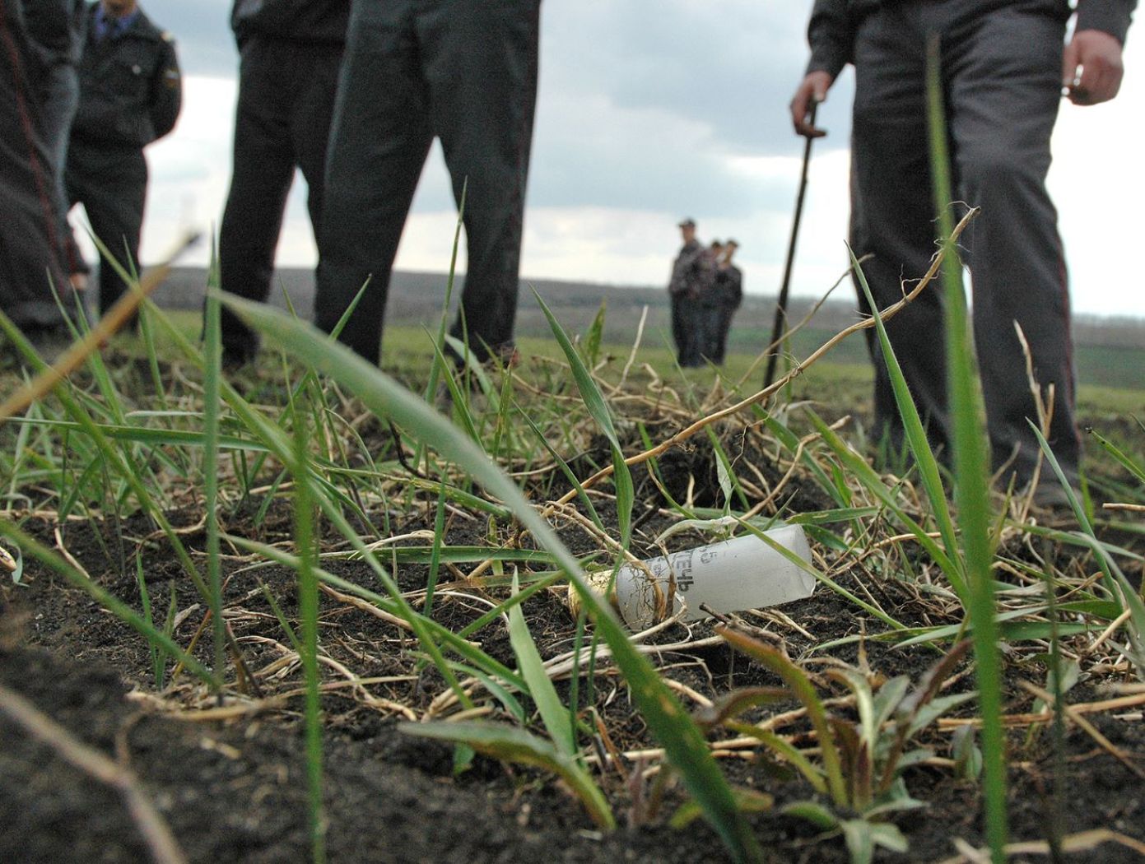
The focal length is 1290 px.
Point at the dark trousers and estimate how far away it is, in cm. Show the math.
Position in the image: (272, 161)
Edge pixels: (230, 351), (299, 43)
Apparent size = √((299 − 230)² + (351 − 43)²) = 316 px
Physical size ≈ 105.3 cm
Distance from the camera = focal length × physical size / apparent size = 1290 × 105.3 / 316 = 429.9 cm
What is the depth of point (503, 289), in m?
3.49
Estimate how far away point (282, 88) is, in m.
4.22
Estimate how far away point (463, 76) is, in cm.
334.7
